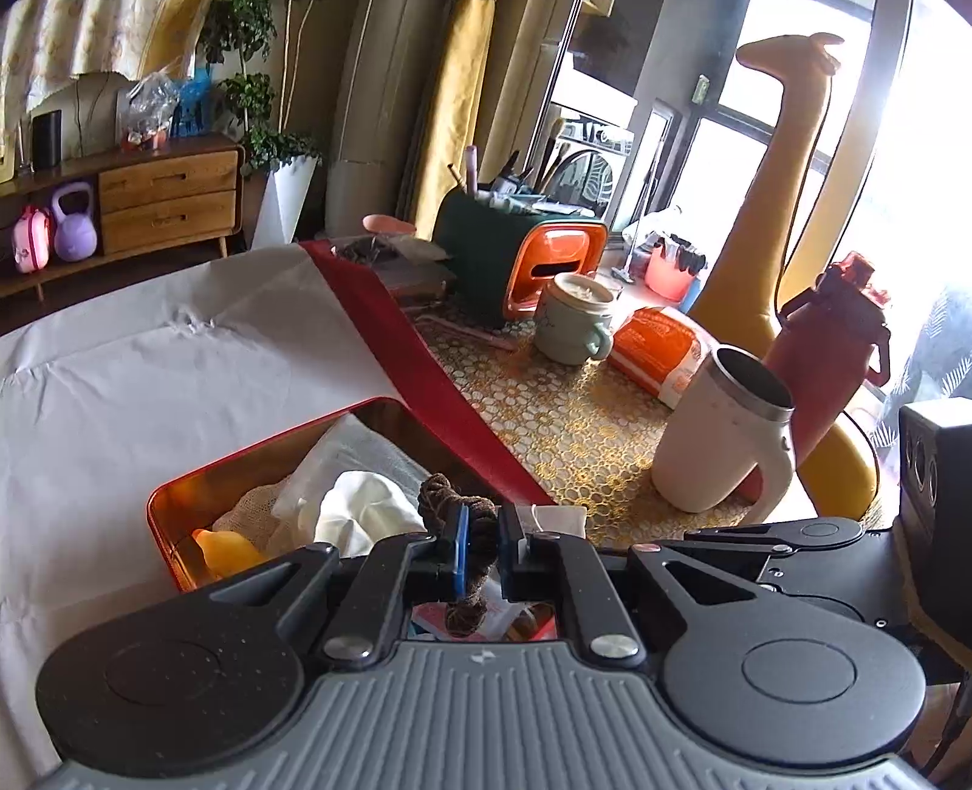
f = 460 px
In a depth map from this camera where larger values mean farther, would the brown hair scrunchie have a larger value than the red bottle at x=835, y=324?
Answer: No.
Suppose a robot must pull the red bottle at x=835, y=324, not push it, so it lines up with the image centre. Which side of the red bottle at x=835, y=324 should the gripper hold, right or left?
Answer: Left.
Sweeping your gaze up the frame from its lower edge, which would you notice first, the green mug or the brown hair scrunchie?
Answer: The brown hair scrunchie.
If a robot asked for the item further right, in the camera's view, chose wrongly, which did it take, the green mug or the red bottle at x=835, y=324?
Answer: The green mug.
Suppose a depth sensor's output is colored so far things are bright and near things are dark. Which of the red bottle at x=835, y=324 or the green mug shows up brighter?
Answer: The green mug.
